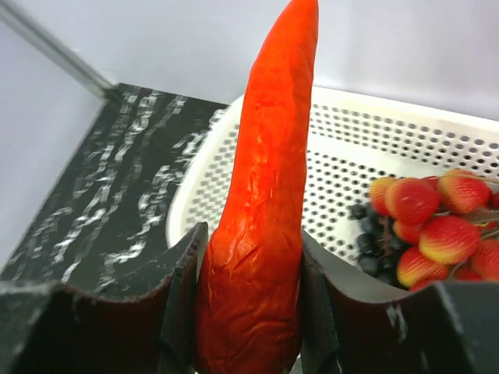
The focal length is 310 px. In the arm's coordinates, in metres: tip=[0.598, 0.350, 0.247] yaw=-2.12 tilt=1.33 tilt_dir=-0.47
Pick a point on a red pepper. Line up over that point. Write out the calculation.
Red pepper: at (262, 179)
Spot straight below the gripper: (318, 289)
Error right in the image ≈ 0.021 m, after correcting for the viewing angle (in raw pixels, the point is left of the landing spot)
Error up in the image ≈ 0.001 m
Image right, in the arm's axes = (cos(yaw), sin(yaw)) = (cos(-2.12), sin(-2.12)) = (-0.522, -0.853)
Image up, in the arm's axes = (-sin(yaw), cos(yaw)) = (0.853, -0.522)
Move = error right · image right + error up · image up = 0.021 · (-0.522, -0.853) + 0.001 · (0.853, -0.522) = (-0.010, -0.018) m
Target = tip + move = (0.598, 0.350) + (-0.010, -0.018) = (0.588, 0.332) m
Distance to move = √((-0.010)² + (-0.018)²) = 0.021 m
Lined up before moving (within 0.02 m)? 0.021 ≥ 0.02, so no
